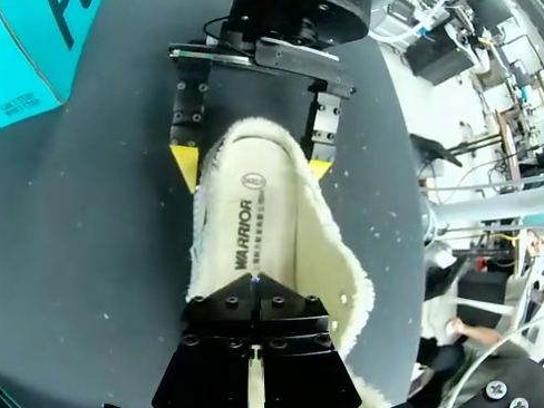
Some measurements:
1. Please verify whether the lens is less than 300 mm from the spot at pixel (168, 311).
yes
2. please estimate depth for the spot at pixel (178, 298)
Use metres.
0.168 m
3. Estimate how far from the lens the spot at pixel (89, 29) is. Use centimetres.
14.6 cm
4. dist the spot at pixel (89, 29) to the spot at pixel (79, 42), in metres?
0.036 m
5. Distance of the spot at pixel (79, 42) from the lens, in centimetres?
13.3 cm
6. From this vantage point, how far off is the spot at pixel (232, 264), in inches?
6.5 in
